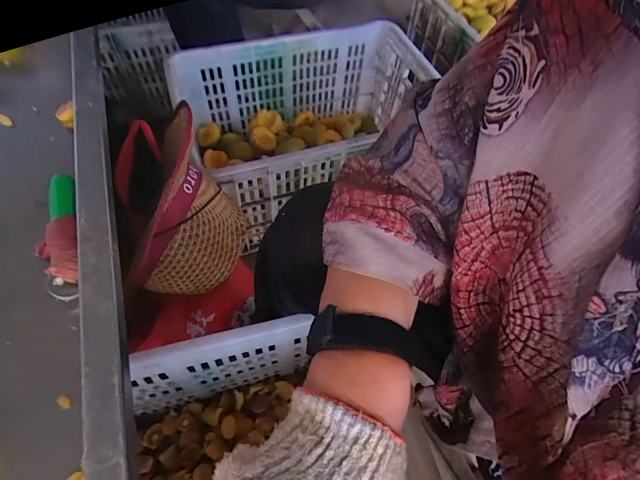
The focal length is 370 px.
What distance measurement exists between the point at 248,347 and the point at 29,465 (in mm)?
236

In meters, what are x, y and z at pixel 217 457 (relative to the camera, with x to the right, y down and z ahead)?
(-0.157, 0.334, 0.562)

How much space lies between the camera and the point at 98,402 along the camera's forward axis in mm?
250

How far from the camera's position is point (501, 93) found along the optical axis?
7.59 inches

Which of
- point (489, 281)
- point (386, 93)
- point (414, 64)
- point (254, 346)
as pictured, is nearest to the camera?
point (489, 281)

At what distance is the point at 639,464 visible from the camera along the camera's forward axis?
6.19 inches

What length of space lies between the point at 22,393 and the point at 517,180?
0.400 m

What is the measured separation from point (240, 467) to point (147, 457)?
53.5 centimetres

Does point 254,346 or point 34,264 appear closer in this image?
point 34,264

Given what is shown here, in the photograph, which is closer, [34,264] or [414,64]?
[34,264]

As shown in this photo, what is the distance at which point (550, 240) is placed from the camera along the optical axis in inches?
7.57

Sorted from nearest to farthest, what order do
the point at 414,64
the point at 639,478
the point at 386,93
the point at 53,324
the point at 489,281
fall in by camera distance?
the point at 639,478, the point at 489,281, the point at 53,324, the point at 414,64, the point at 386,93

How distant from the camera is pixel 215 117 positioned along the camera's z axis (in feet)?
3.042

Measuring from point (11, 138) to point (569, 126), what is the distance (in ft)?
1.850

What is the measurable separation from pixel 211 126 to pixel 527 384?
2.972 ft

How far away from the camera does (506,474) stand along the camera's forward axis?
0.229 m

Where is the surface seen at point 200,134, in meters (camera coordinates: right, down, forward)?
(-0.307, -0.272, 0.939)

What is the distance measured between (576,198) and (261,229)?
2.162ft

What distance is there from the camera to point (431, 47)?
0.993 m

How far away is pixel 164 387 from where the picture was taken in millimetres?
501

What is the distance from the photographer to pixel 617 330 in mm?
163

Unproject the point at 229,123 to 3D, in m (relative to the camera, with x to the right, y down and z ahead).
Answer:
(-0.240, -0.307, 0.966)

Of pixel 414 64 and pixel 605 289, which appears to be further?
pixel 414 64
